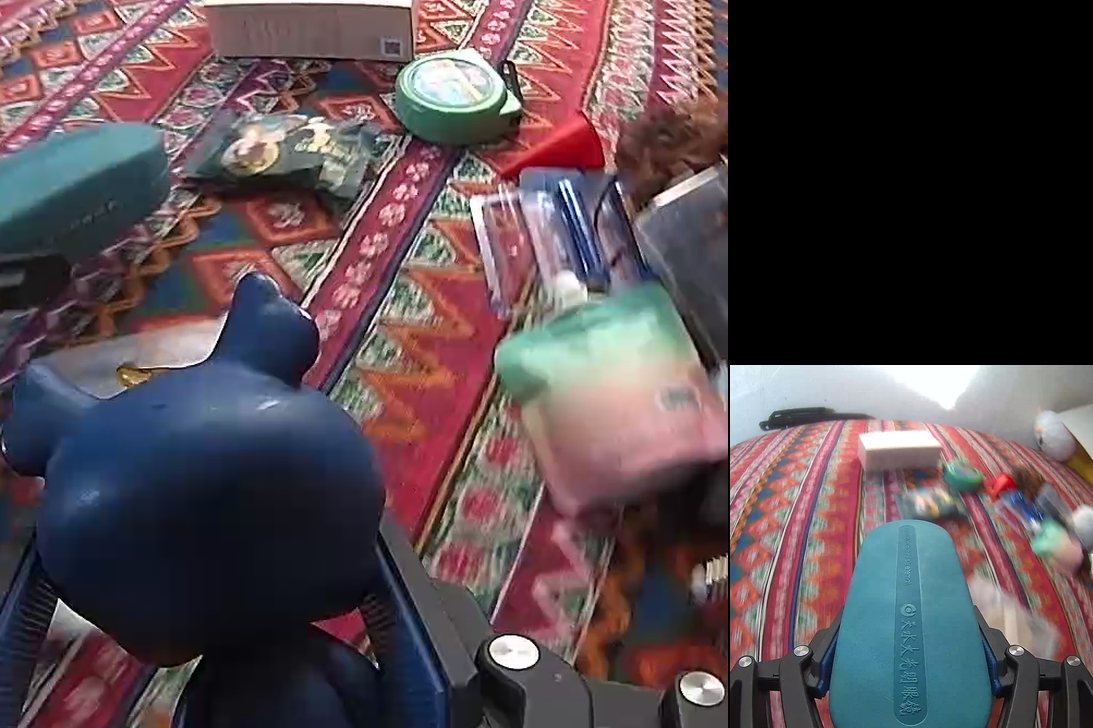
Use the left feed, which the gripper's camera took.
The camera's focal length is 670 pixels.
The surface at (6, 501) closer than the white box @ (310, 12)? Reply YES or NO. YES
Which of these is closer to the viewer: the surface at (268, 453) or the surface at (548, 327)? the surface at (268, 453)
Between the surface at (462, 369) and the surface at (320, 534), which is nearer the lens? the surface at (320, 534)
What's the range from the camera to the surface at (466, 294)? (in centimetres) 25.8 centimeters
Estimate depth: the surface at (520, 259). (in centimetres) 26.6 centimeters
